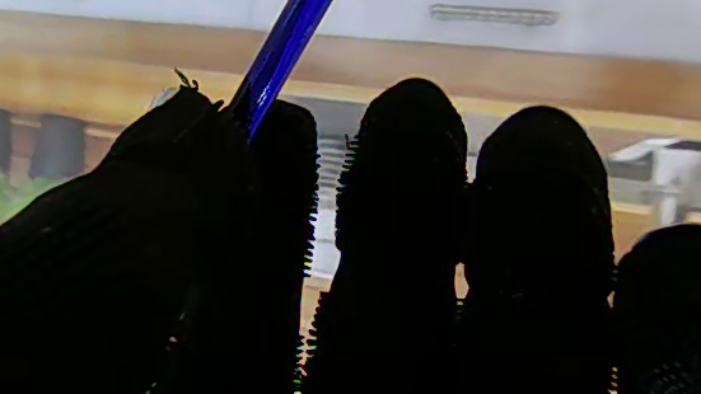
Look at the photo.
1. Point (61, 74) further away than point (411, 13)? True or false?
True
2. Measured from the camera, is point (113, 99) farther than point (659, 178)? True or false?
True
3. Quick one: depth of point (575, 50)? No need to be exact.
0.42 m
4. Is point (355, 80) less than 1 m out from the lens? True or false?
True
5. What's the camera depth reading for point (624, 154)? No need to be exact.
0.41 m
